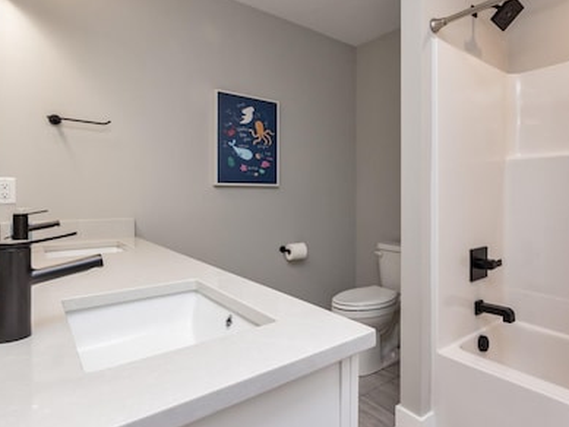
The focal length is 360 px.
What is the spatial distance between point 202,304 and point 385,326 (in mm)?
1421

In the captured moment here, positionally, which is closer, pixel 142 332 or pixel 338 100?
pixel 142 332

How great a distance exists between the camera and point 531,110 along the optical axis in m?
1.64

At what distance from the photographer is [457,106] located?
4.75 ft

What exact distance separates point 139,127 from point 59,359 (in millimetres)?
1627

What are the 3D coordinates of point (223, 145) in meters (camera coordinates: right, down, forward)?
(-0.33, -0.41, 2.25)

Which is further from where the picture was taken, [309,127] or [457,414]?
[309,127]

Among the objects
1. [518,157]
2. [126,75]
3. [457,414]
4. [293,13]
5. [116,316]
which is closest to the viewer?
[116,316]

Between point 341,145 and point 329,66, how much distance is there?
1.95 ft

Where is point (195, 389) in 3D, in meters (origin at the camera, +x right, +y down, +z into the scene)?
(-0.11, 0.23, 0.50)

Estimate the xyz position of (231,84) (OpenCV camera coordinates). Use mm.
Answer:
(-288, -796, 2277)

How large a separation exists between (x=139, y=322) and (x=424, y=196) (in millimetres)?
1067

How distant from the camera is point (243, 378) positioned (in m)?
0.52

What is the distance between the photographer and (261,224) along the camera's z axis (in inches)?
95.1

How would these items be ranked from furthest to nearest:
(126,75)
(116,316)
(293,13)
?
(293,13) → (126,75) → (116,316)

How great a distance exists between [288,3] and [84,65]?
1.19 metres

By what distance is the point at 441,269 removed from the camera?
1.42m

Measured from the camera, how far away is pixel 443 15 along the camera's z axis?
1.43 m

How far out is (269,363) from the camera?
56 cm

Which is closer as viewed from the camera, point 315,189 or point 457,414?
point 457,414

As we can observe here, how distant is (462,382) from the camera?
1.32m

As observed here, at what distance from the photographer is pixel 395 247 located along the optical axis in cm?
224

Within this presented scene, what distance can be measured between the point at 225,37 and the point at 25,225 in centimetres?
157
